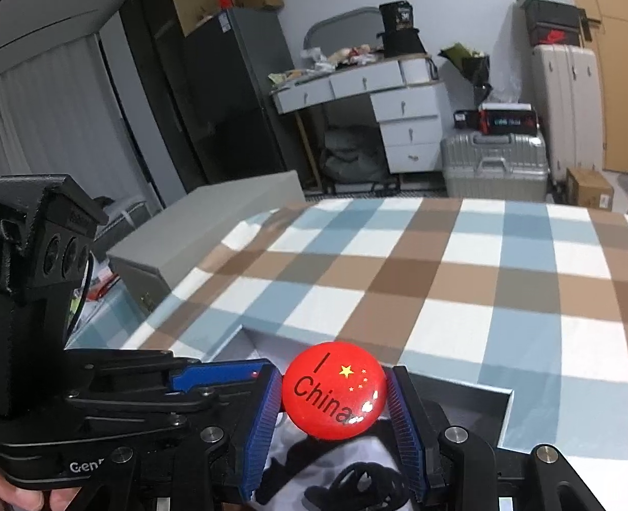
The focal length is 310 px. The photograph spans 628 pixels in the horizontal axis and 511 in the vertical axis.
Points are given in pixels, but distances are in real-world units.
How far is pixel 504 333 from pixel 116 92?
3533 millimetres

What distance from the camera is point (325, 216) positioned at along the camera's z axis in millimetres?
510

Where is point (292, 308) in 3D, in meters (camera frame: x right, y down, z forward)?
(-0.023, 0.055, 0.324)

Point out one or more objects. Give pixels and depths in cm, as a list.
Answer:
- glossy round red badge [333,391]: 11.1 cm

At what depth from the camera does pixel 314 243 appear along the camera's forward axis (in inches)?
17.28

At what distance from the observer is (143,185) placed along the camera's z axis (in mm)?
3040

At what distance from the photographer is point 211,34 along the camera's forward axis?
1.616m

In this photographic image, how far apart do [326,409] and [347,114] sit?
7.155 feet

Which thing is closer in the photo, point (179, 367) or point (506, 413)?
point (506, 413)

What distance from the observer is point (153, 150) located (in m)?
2.657

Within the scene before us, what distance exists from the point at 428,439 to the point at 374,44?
2.075m

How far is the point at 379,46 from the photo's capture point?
1.528 m

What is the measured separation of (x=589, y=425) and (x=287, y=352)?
21.1 cm

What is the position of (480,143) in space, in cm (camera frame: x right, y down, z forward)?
(67.0, -48.2, 110.5)

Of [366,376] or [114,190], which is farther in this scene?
[114,190]

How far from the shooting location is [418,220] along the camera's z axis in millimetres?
406

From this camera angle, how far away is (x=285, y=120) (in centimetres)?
193.1

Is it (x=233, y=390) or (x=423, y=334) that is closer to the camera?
(x=233, y=390)
